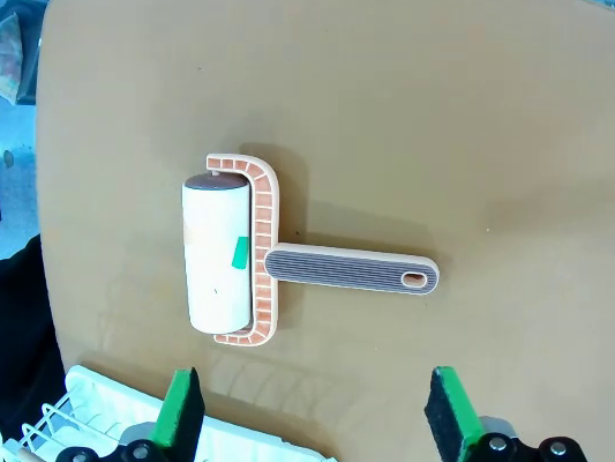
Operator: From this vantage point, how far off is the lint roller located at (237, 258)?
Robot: Approx. 26.3 cm.
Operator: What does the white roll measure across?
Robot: Approx. 4.3 cm.
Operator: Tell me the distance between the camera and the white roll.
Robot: Approx. 24.4 cm.
